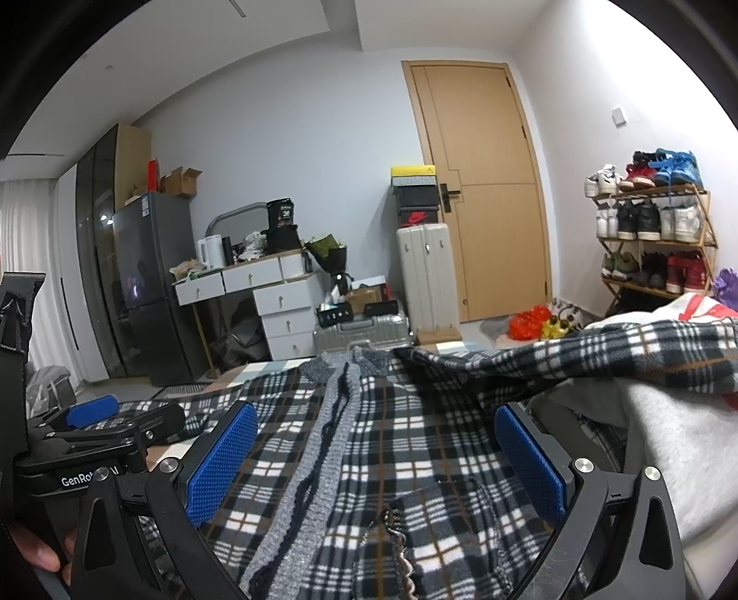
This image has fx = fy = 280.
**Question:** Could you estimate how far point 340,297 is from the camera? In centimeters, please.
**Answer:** 141.0 centimeters

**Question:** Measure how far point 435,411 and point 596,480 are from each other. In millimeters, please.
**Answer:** 347 millimeters

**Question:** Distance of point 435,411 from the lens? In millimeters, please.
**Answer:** 388 millimeters

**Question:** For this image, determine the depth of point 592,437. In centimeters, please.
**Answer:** 19.7 centimeters

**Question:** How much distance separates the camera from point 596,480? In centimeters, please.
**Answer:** 5.2 centimeters

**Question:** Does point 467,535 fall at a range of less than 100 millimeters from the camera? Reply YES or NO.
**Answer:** NO

